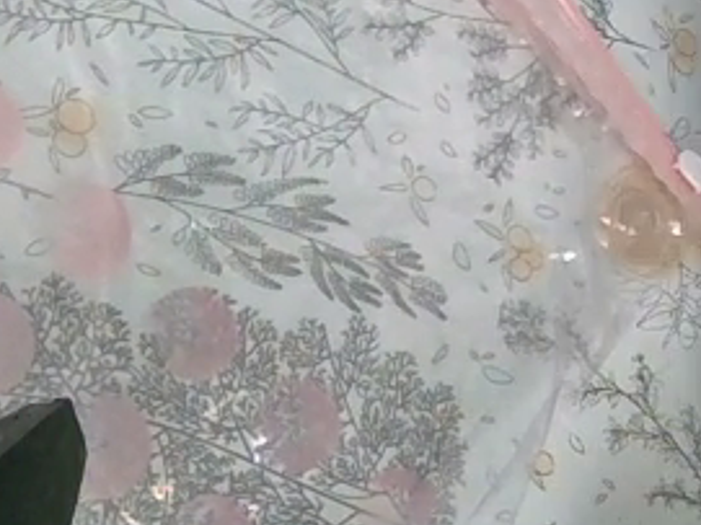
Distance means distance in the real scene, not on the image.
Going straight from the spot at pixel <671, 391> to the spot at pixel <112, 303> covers 18.9 cm.
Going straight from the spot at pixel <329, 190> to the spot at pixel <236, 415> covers 7.3 cm.
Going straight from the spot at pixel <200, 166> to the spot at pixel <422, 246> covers 7.3 cm.
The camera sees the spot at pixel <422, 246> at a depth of 34.4 cm.
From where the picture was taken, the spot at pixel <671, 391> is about 37.3 cm away.
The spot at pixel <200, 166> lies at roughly 31.9 cm from the camera.
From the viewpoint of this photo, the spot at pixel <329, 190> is 33.4 cm away.
